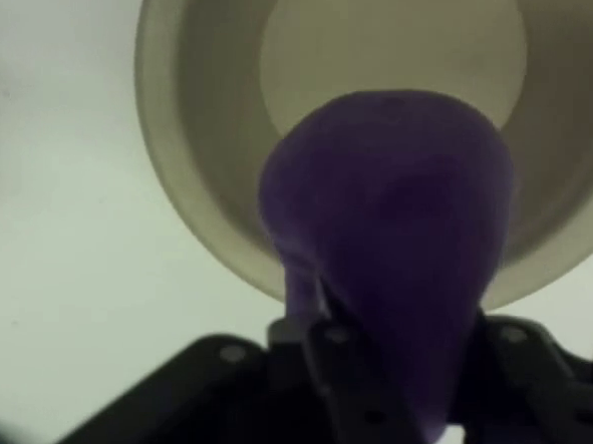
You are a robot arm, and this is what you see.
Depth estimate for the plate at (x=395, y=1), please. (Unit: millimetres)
241 millimetres.

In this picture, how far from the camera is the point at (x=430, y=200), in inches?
5.5 inches.

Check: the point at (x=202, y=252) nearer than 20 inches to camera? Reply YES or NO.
YES.

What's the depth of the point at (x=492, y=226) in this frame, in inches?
5.7 inches.

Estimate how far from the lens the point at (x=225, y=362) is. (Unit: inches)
4.6 inches.

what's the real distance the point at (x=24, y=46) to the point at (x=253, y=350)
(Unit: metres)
0.176 metres.

